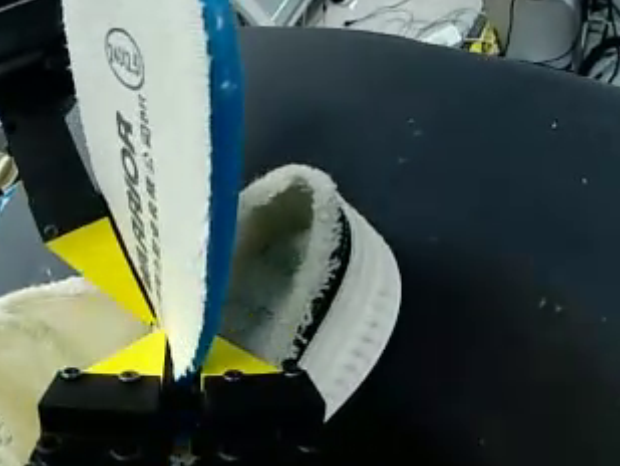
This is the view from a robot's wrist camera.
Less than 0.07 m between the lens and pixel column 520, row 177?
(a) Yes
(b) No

(b) No

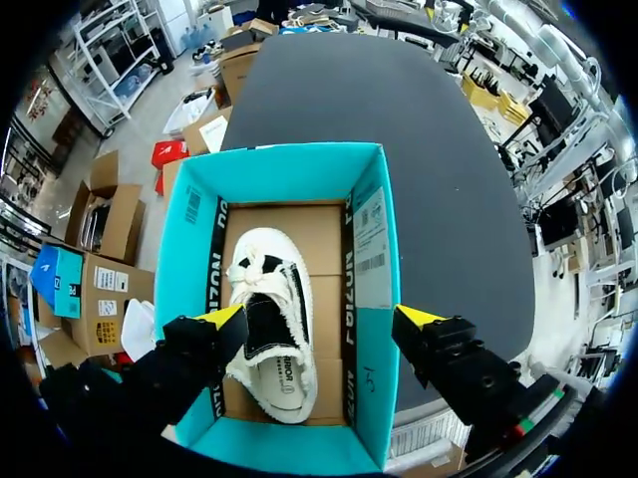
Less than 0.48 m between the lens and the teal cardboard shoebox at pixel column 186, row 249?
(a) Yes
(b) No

(a) Yes

